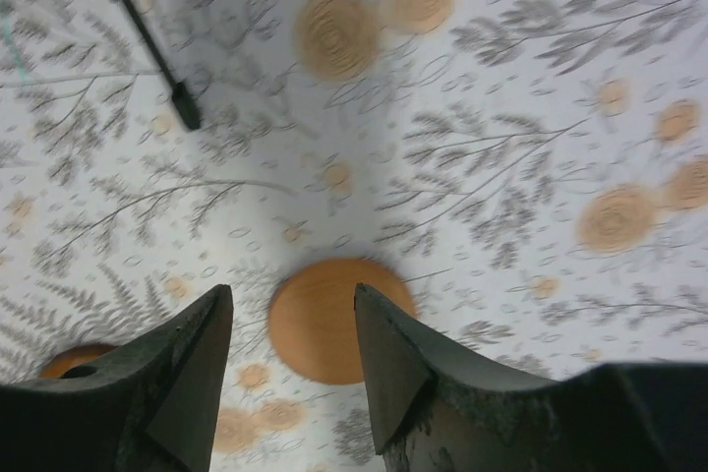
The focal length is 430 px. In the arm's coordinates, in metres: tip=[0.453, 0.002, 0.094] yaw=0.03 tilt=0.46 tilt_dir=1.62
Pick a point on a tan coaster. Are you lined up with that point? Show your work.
Tan coaster: at (313, 333)
Where the gripper would land: (296, 207)
Gap right in the image ~ 0.010 m
Gap up in the image ~ -0.081 m
Image right, in the arm's axes = (cos(yaw), sin(yaw)) = (cos(0.03), sin(0.03)) = (1.000, 0.030)
Image up, in the arm's axes = (-sin(yaw), cos(yaw)) = (-0.030, 1.000)
Move = gap right * image right + gap up * image up = 0.010 * (1.000, 0.030) + (-0.081) * (-0.030, 1.000) = (0.012, -0.081) m
Target = tip + move = (0.453, 0.002) + (0.012, -0.081) = (0.465, -0.079) m
Length of the move = sqrt(0.012**2 + (-0.081)**2) = 0.082 m
Lined up (within 0.02 m)? 0.082 >= 0.02, so no
